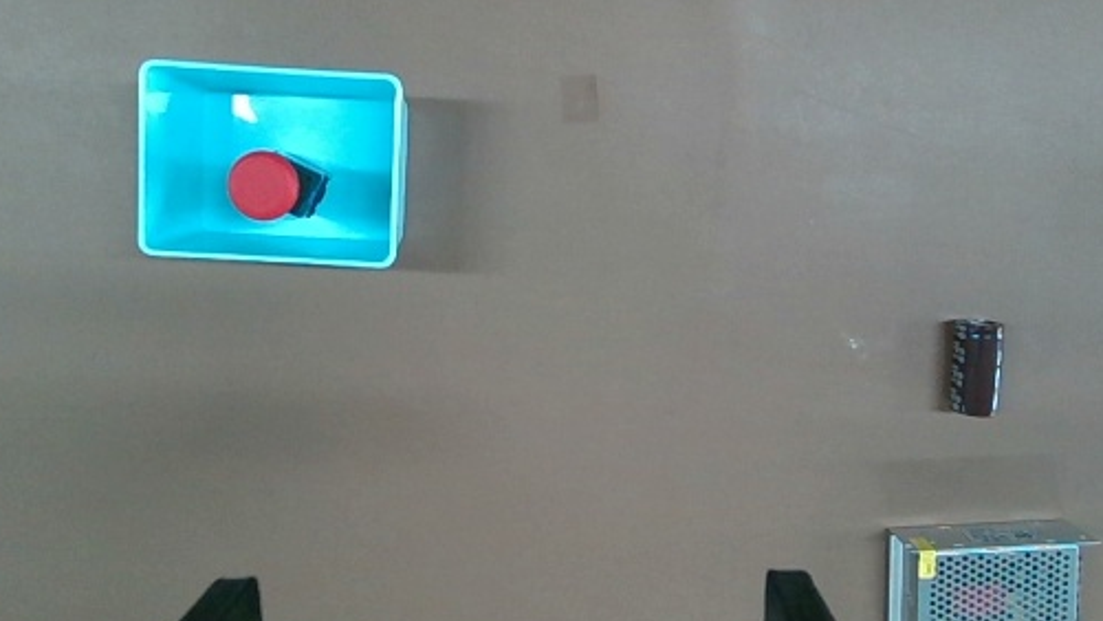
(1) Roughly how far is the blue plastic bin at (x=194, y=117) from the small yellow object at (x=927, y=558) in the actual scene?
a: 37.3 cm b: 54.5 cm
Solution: b: 54.5 cm
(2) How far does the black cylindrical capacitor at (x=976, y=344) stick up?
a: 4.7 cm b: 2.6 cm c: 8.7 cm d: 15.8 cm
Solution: b: 2.6 cm
